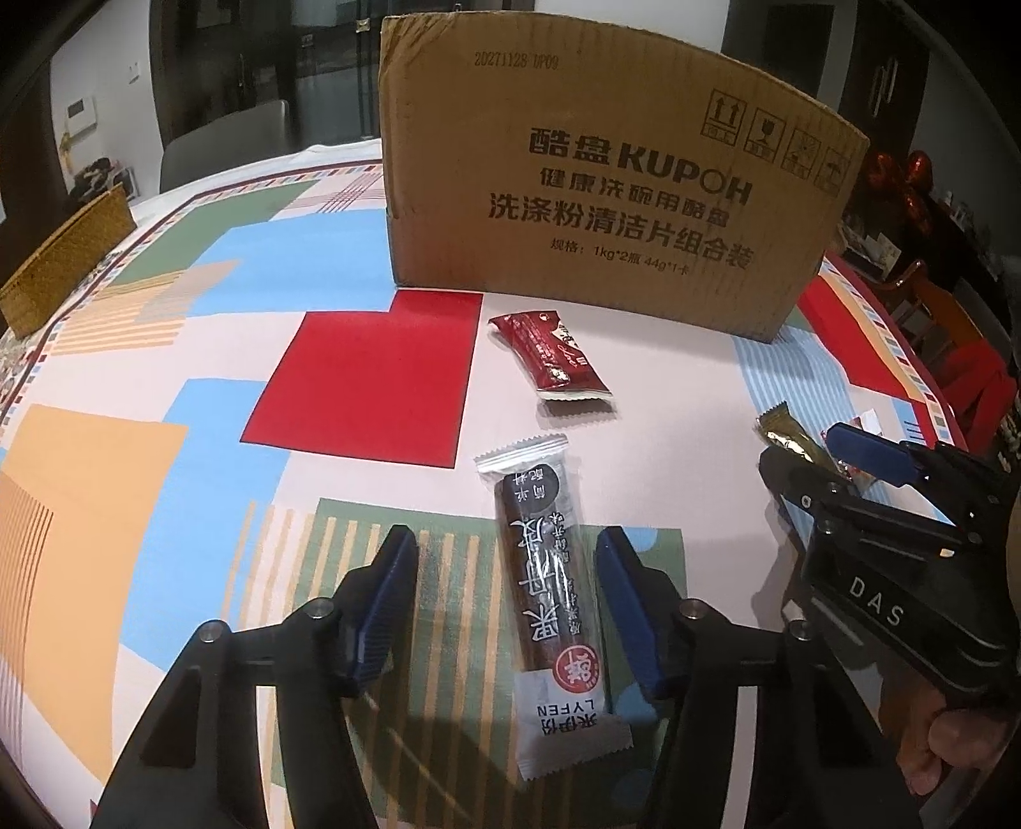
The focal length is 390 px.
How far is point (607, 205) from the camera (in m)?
0.15
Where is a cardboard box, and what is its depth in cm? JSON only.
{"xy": [607, 185], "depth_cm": 14.2}
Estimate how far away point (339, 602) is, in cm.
8.0
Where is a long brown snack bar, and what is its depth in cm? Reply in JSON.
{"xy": [552, 594], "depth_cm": 10.2}
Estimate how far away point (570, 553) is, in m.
0.11
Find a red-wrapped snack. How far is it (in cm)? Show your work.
Location: (552, 352)
Edge pixels: (527, 376), (575, 343)
Apparent span = √((575 - 527)² + (376 - 343)²) = 58 px
Physical span ≈ 2.5 cm
Distance = focal length × physical span / apparent span = 390 × 2.5 / 58 = 16.8 cm
